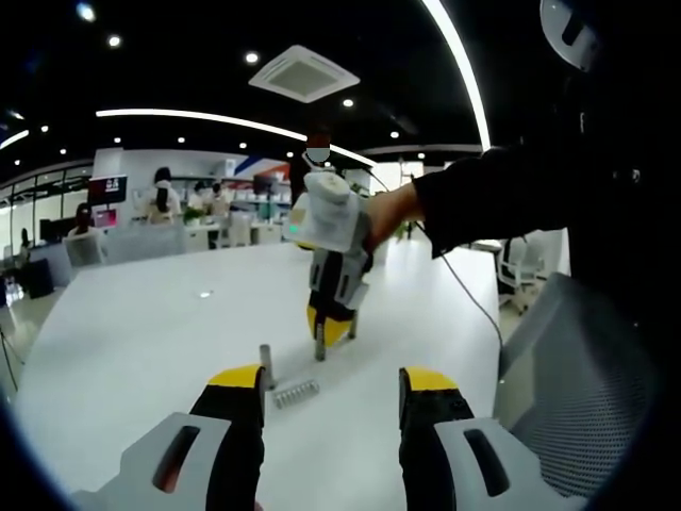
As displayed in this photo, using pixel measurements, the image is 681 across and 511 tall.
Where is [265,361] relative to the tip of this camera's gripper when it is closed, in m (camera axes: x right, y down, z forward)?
(-0.078, 0.042, 0.097)

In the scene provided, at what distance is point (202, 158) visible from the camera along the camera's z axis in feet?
12.837

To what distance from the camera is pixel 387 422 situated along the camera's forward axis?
0.596 feet

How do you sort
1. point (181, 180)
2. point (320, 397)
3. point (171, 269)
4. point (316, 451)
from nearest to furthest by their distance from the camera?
1. point (316, 451)
2. point (320, 397)
3. point (171, 269)
4. point (181, 180)

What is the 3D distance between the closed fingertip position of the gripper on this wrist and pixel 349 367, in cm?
17.7

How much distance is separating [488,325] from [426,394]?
421mm

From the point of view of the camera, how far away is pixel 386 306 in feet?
1.616

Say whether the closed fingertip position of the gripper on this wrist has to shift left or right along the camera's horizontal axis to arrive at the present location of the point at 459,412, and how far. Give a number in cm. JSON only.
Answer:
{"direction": "right", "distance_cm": 4.3}

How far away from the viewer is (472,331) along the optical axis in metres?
0.364

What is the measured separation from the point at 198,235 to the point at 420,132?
14.018ft

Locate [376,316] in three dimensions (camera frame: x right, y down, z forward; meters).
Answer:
(0.078, 0.102, 0.434)

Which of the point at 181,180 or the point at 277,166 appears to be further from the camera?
the point at 277,166

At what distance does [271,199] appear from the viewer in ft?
13.781

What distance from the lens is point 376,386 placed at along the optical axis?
0.237 meters

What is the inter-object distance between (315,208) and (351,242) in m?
0.053

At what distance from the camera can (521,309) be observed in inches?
97.69

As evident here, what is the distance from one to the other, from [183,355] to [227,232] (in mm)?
2888

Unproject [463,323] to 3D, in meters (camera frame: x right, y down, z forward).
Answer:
(0.262, 0.120, 0.403)

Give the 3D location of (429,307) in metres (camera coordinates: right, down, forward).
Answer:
(0.214, 0.097, 0.485)

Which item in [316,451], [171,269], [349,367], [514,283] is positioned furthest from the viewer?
[514,283]

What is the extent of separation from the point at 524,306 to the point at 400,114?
3735mm

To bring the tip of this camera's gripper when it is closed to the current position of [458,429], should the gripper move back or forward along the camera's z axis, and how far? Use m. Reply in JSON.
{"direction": "back", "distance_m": 0.063}

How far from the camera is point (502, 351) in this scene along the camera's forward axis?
288mm

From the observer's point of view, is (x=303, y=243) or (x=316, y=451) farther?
(x=303, y=243)

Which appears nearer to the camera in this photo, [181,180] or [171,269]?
[171,269]

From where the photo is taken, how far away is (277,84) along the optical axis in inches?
67.93

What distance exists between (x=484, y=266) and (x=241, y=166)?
5.095 metres
